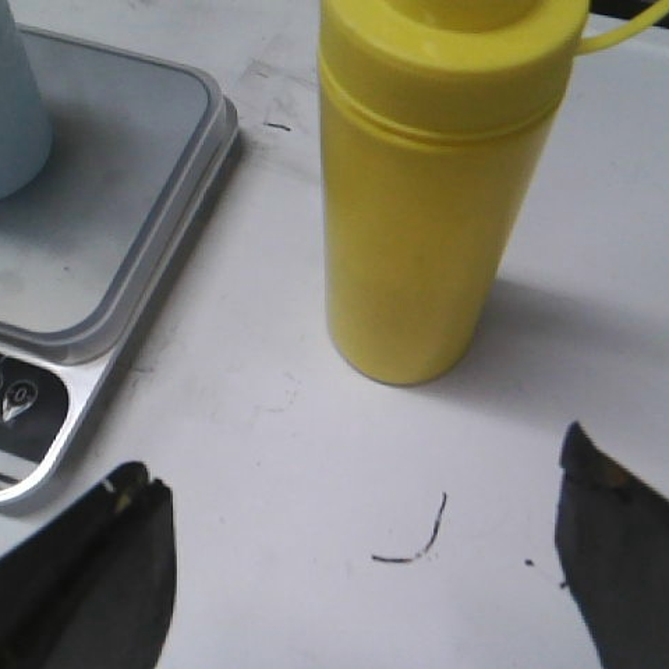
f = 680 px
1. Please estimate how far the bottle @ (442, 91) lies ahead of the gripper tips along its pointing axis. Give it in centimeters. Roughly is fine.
6 centimeters
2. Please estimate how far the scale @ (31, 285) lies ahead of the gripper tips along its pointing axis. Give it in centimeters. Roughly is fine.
15 centimeters
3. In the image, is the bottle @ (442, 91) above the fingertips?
yep
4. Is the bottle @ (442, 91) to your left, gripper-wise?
nope
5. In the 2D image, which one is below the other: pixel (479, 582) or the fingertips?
pixel (479, 582)
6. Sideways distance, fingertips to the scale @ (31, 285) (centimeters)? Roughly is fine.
left by 12 centimeters
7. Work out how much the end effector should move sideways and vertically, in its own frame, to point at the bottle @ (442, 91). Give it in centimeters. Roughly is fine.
right by 2 centimeters / up by 6 centimeters
